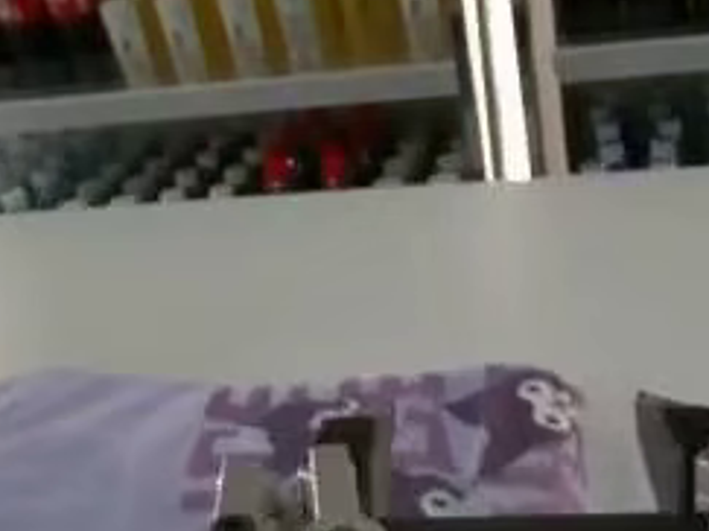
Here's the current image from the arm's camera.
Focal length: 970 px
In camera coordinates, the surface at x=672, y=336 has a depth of 40.6 cm.
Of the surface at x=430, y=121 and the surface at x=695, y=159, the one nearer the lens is the surface at x=695, y=159.
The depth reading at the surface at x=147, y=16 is 118.1 cm.
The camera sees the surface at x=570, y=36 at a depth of 105.3 cm.
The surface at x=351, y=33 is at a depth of 112.4 cm.
